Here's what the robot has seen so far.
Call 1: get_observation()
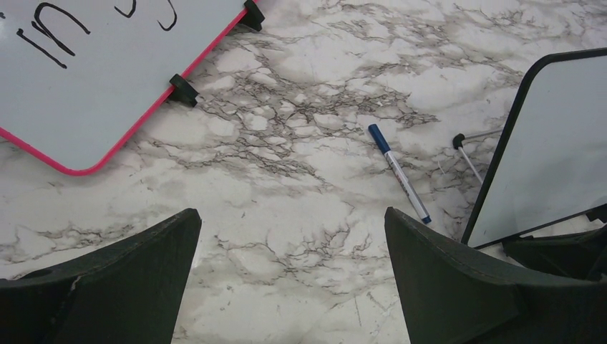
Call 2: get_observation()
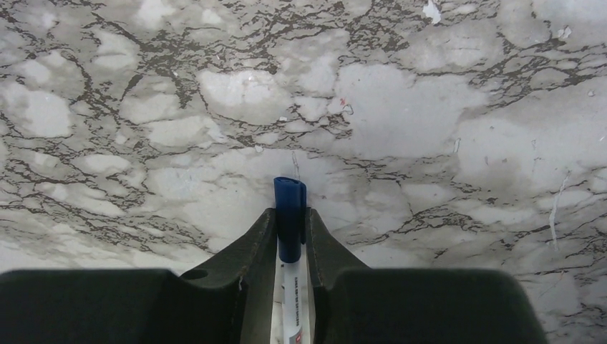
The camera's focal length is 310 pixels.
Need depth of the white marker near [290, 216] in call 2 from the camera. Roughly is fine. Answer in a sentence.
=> The range from the camera to the white marker near [290, 216] in call 2 is 6 inches.
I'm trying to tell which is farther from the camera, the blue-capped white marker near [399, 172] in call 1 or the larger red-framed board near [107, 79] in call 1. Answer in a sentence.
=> Seen from the camera, of the blue-capped white marker near [399, 172] in call 1 and the larger red-framed board near [107, 79] in call 1 the further one is the blue-capped white marker.
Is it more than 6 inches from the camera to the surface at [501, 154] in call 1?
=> yes
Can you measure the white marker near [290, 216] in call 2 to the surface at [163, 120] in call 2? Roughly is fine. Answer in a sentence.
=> The distance from the white marker near [290, 216] in call 2 to the surface at [163, 120] in call 2 is 3 inches.
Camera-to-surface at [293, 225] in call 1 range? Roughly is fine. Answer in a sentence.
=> The scene depth at the surface at [293, 225] in call 1 is 14 inches.
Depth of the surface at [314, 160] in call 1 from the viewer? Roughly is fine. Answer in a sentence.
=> Along the camera's viewing axis, the surface at [314, 160] in call 1 is 15 inches out.
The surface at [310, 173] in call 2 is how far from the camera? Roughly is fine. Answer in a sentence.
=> Seen from the camera, the surface at [310, 173] in call 2 lies at a depth of 6 inches.
